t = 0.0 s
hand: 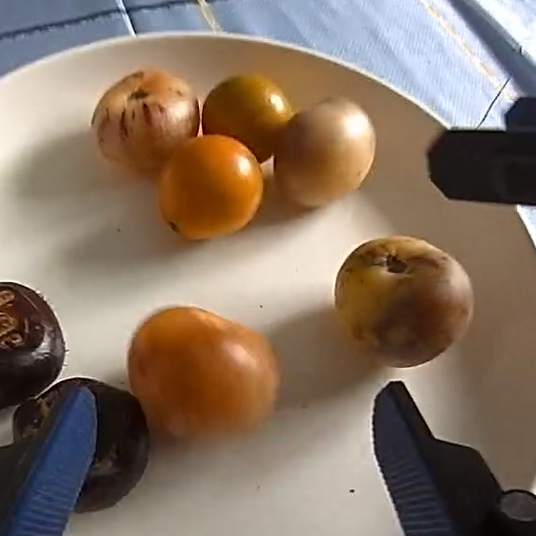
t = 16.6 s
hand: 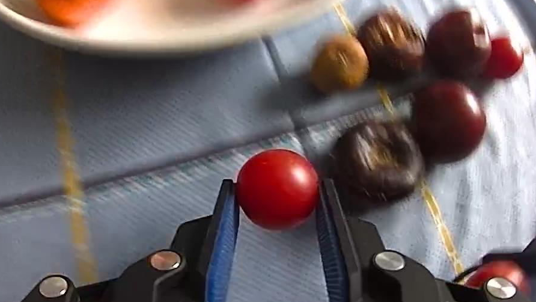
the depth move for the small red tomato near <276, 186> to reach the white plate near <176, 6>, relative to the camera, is farther
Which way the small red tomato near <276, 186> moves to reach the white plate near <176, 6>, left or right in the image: left.
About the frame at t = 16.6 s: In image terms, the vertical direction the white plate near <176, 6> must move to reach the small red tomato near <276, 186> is down.
